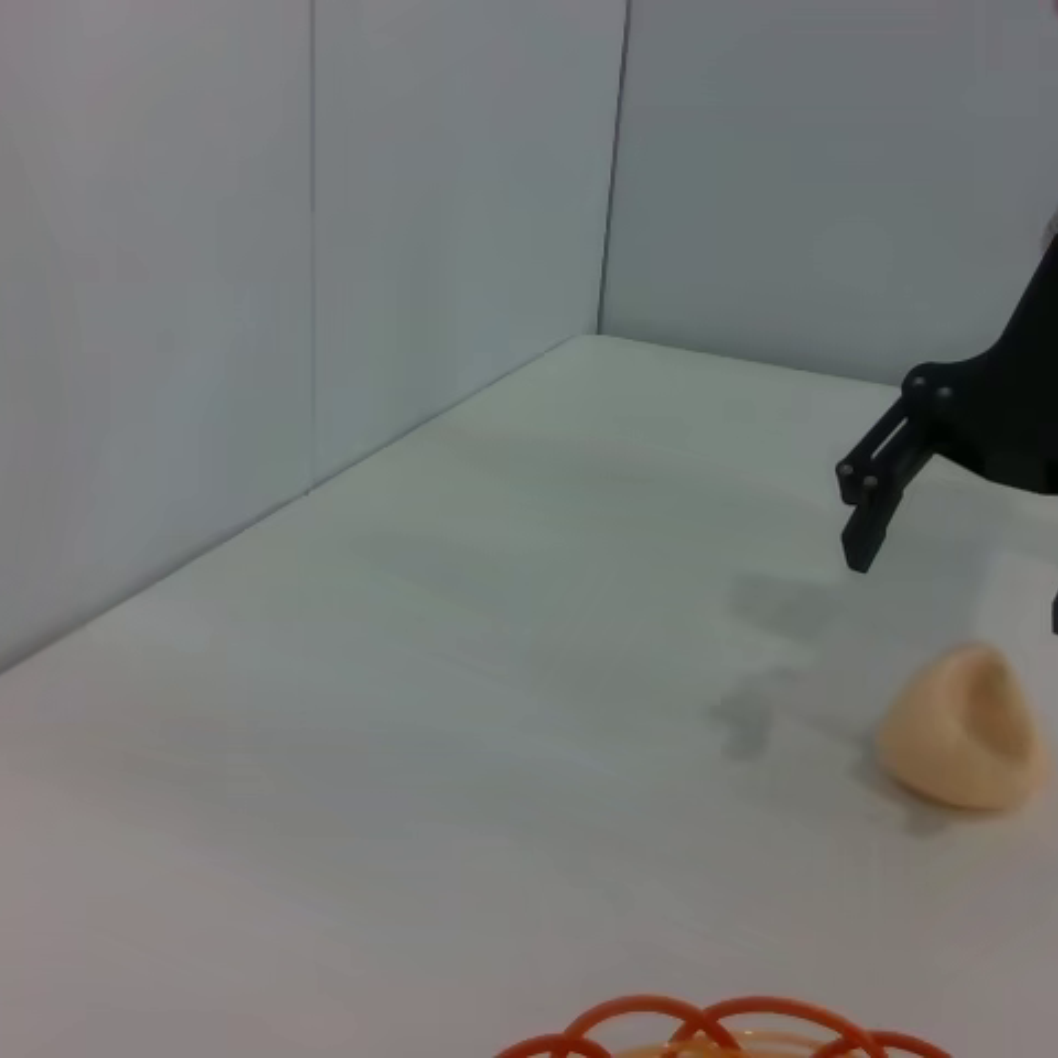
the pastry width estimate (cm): 5.5
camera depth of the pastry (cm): 46.8
